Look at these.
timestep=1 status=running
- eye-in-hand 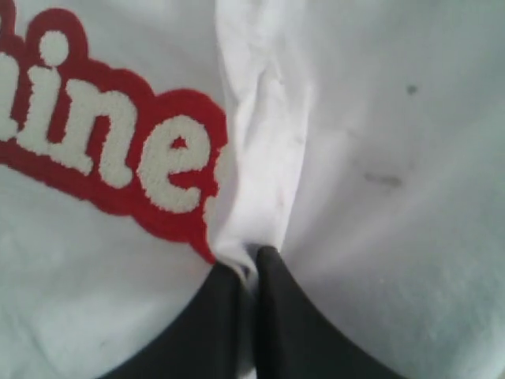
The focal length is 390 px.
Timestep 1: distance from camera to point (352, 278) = 145 mm.
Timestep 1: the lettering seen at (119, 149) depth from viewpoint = 183 mm.
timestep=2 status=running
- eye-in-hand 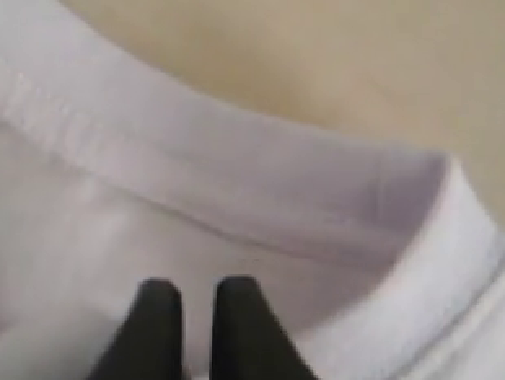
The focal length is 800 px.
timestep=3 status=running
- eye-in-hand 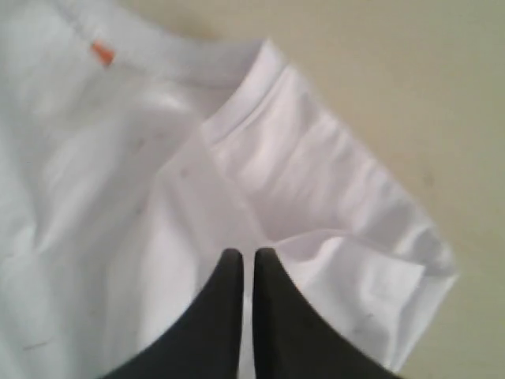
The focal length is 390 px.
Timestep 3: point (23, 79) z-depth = 242 mm.
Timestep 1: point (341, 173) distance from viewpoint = 148 mm.
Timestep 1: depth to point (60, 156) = 194 mm.
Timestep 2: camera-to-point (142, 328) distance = 99 mm.
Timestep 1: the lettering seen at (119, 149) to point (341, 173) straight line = 102 mm.
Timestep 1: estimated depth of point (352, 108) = 147 mm.
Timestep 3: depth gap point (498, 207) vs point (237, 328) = 165 mm.
